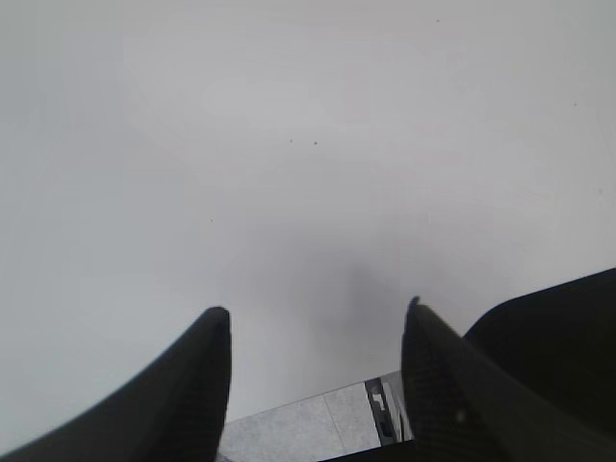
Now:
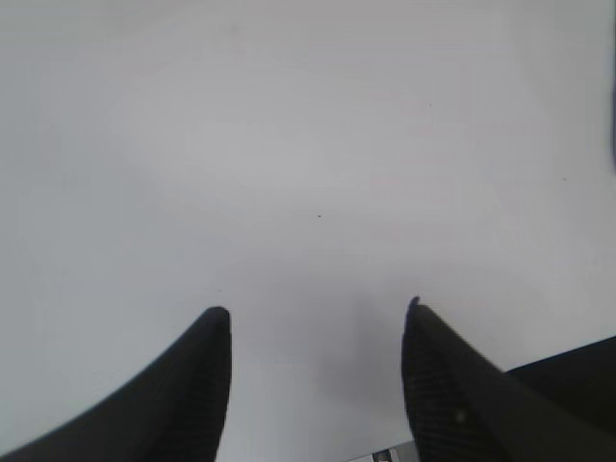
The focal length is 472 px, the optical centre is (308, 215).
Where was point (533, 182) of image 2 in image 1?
[543, 107]
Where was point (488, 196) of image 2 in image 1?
[494, 123]
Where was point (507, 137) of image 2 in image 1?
[518, 58]
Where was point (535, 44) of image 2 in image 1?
out of view
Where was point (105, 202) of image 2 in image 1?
[88, 127]
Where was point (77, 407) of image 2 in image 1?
[71, 337]
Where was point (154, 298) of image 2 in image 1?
[145, 229]
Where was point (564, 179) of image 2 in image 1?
[575, 104]
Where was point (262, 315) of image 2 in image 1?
[257, 246]
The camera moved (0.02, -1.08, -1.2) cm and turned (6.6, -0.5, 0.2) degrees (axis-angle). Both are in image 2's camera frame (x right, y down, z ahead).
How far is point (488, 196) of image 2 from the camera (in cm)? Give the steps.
Same point in image 1: (494, 123)
Lens distortion: small
Corrected for the turn = (494, 123) rotated by (-6.6, 0.5, -0.2) degrees = (496, 178)
Shift in y = 178 - 196 = -18 px
Pixels from centre = 178 - 215 = -37 px
Depth = (focal length * move down - pixels from centre * move ahead) / shift = (472 * (-1.08) - (-37) * (-1.2)) / (-18) = (-509.76 - 44.4) / (-18) = -554.16 / (-18) = 30.8 cm
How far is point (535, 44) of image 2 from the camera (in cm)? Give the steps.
Same point in image 1: out of view, so can't triangulate
Depth by eye: about 29.9 cm
